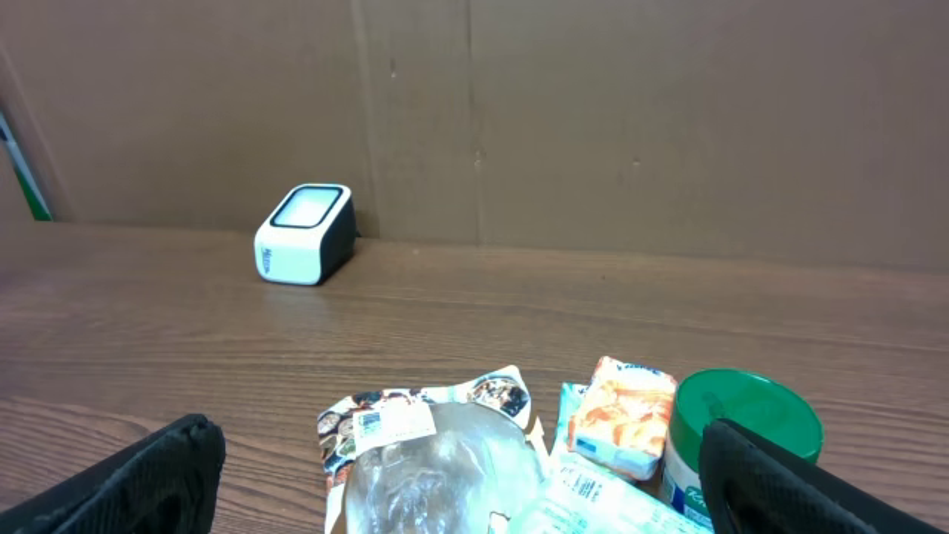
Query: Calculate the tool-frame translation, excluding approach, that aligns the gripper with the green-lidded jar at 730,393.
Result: Right 0.135 meters, then down 0.094 meters.
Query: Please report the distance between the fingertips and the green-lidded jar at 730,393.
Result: 0.209 meters.
